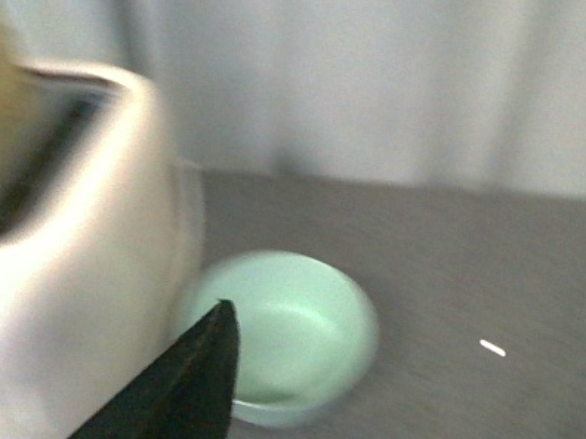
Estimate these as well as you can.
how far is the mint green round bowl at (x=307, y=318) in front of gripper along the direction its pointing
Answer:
24.9 centimeters
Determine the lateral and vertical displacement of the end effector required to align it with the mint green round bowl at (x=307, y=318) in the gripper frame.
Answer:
Left: 4.7 centimeters and down: 21.7 centimeters
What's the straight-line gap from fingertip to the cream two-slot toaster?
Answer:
19.0 centimeters
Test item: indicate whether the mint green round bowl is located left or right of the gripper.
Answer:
Left
